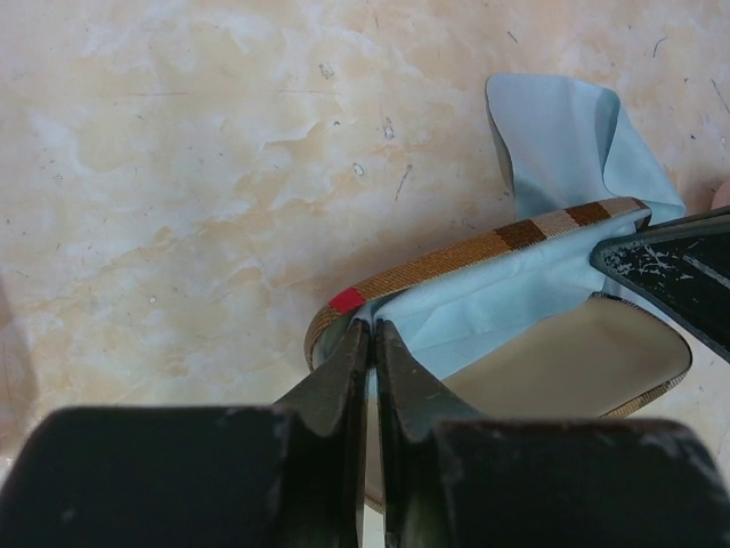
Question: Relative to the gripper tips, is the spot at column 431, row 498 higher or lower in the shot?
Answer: lower

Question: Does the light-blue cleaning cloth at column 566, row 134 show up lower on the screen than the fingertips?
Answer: no

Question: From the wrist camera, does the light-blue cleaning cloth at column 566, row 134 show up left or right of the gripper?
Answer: right

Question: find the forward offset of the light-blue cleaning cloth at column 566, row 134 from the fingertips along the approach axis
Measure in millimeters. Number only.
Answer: 130

